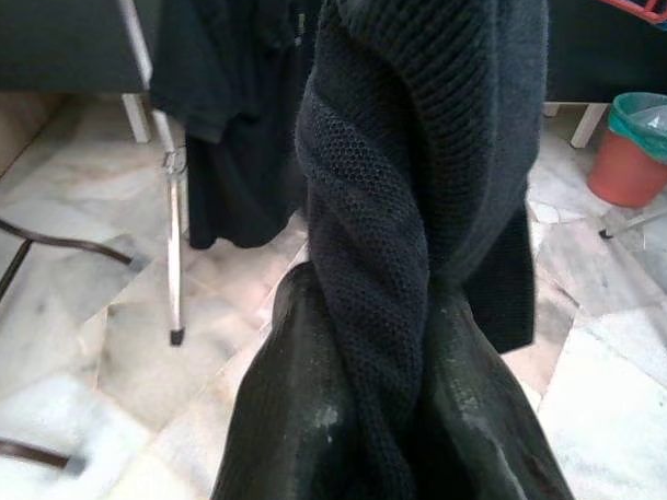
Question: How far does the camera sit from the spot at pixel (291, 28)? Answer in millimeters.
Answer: 645mm

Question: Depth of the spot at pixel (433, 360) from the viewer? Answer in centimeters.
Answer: 6.0cm

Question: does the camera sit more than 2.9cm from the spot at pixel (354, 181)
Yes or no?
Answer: yes

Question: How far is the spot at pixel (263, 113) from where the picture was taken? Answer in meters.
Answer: 0.710m

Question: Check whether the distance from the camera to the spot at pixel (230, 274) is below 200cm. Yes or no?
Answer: yes

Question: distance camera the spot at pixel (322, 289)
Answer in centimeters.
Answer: 6.7cm

